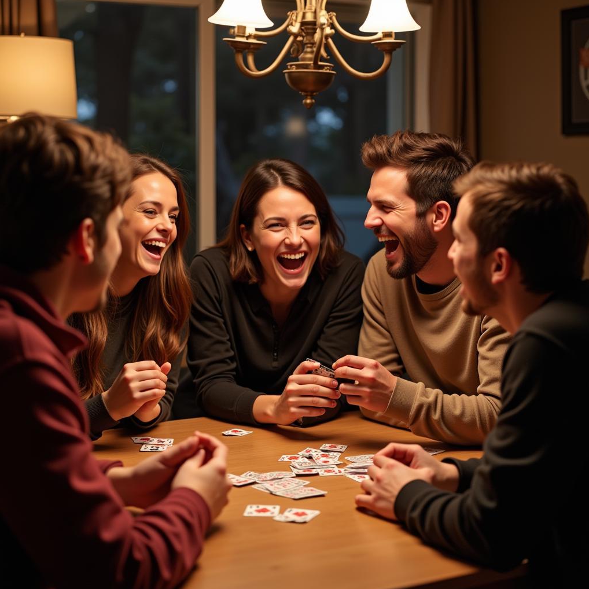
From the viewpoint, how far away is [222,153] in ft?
18.2

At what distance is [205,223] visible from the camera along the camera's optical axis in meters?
5.00

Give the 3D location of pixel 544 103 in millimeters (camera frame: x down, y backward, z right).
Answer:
(-1189, -4918, 1555)

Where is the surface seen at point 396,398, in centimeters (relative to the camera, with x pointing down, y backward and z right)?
(29, -222, 28)

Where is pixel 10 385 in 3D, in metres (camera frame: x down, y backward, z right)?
(0.13, -1.16, -0.42)

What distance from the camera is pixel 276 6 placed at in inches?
199

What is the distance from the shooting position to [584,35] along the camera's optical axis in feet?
14.9

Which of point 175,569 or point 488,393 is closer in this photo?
point 175,569

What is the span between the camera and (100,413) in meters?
2.17

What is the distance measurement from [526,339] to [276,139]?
4.59m

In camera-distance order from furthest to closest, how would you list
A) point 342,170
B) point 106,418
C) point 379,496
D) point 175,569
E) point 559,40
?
point 342,170 > point 559,40 > point 106,418 > point 379,496 > point 175,569

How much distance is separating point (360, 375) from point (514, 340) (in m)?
0.84

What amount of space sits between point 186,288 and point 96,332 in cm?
37

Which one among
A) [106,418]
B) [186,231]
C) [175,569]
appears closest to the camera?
[175,569]

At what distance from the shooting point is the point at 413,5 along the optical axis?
533 centimetres

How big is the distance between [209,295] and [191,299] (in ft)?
0.34

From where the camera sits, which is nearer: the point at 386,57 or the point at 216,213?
the point at 386,57

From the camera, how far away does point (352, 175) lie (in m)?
5.96

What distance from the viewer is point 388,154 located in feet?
8.60

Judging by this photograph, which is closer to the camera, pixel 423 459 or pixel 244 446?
pixel 423 459

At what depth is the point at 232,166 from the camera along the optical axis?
220 inches

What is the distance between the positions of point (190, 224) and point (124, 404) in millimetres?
824

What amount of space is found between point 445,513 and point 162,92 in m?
4.36
